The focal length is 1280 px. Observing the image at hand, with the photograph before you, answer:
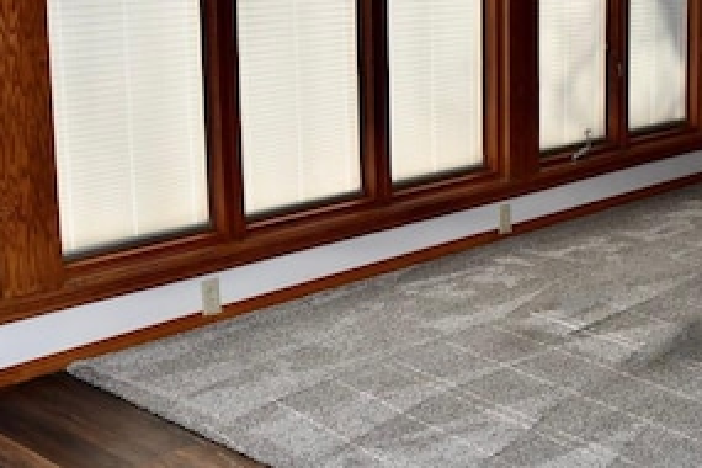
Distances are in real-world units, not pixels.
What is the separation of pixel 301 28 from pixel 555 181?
5.34 feet

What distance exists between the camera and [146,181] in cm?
436

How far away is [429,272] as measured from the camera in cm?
511

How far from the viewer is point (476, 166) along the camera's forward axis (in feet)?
18.2

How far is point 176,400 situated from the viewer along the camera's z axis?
3858 millimetres

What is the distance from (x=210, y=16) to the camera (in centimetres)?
437

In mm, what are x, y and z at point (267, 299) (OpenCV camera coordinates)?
(-299, 234, 4694)

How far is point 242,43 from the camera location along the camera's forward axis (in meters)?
4.53

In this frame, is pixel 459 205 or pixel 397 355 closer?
pixel 397 355

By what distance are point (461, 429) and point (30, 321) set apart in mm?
1404

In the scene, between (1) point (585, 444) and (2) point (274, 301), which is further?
(2) point (274, 301)

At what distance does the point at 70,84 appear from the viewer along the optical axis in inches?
161

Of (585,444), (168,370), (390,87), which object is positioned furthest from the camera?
(390,87)

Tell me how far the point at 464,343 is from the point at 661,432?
912mm

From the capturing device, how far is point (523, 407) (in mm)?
3717

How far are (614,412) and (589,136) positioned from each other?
261cm

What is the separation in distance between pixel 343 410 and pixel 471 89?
2.08 m

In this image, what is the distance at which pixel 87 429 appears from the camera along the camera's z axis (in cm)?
370

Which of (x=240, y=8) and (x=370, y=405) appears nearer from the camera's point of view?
(x=370, y=405)

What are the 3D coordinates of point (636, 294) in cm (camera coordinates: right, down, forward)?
(107, 23, 475)

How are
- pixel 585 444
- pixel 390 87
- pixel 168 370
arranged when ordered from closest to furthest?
pixel 585 444 < pixel 168 370 < pixel 390 87

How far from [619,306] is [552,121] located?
4.75 ft

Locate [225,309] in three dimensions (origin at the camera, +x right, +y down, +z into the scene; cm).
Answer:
(-44, 26, 457)
